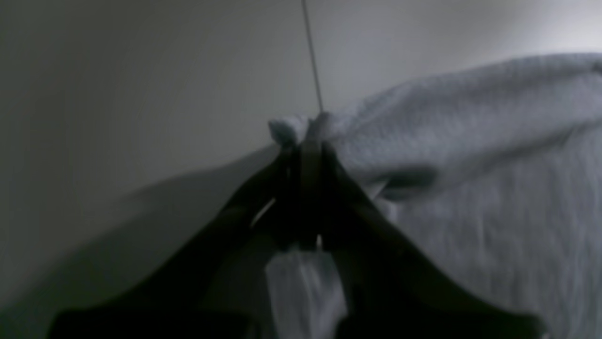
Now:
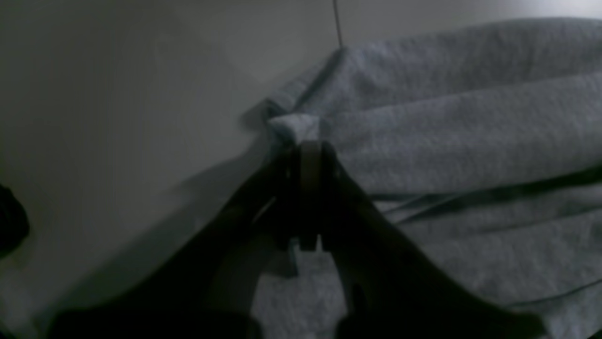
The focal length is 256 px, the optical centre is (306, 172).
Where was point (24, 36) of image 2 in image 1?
out of view
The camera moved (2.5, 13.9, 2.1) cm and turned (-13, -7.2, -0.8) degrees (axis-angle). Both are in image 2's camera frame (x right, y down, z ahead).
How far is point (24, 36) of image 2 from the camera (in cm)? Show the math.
In image 1: out of view, so can't triangulate
Estimated depth: about 13.2 cm
